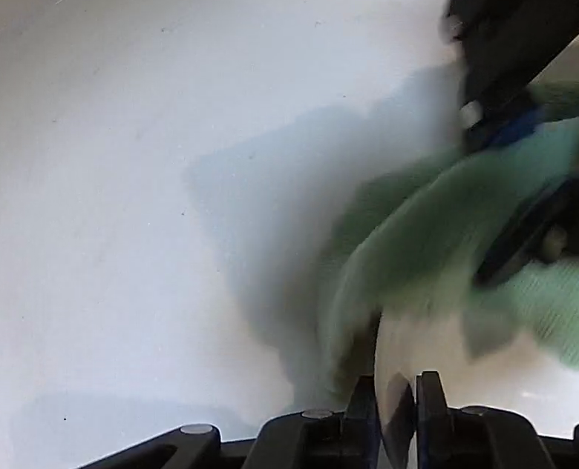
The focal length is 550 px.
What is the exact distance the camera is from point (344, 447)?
0.328ft

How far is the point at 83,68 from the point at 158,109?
0.260 ft

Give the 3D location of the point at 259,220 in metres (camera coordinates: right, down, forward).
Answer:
(-0.013, -0.006, 0.235)

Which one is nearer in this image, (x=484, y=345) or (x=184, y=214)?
(x=484, y=345)

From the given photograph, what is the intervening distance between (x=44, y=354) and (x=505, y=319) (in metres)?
0.192

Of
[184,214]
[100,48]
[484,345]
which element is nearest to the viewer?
[484,345]

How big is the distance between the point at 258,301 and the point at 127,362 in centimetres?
5.9

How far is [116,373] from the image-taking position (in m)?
0.212

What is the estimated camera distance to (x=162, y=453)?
0.302 ft

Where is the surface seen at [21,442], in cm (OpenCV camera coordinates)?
(-11.8, 8.4, 20.4)

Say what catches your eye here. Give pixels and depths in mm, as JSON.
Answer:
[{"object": "white countertop", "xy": [68, 219], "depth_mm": 259}]

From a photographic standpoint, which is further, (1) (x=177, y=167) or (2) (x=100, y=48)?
(2) (x=100, y=48)

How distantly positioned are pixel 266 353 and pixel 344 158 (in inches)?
3.64

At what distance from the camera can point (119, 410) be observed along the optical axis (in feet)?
0.669

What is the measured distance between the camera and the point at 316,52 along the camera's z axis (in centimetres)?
28.4

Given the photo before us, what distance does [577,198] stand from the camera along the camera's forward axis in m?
0.156

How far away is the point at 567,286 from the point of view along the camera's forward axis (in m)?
0.184

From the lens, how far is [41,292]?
0.789 feet
